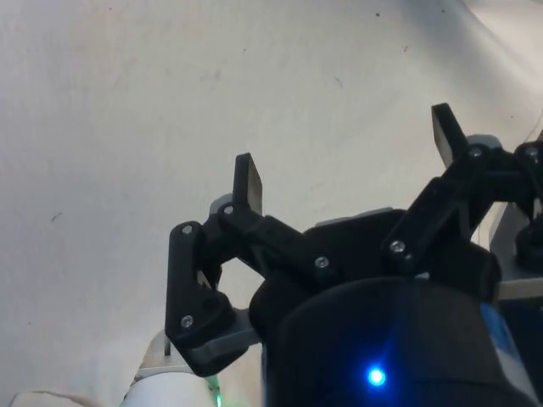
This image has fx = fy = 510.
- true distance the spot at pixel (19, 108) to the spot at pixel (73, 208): 12.3 cm
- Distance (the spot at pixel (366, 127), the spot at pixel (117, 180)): 28.5 cm
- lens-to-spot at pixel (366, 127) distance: 58.9 cm
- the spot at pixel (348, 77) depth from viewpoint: 55.0 cm
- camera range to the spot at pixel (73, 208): 57.8 cm
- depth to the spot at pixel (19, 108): 50.4 cm
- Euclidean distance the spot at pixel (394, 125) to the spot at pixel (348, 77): 8.5 cm
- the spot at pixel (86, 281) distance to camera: 64.1 cm
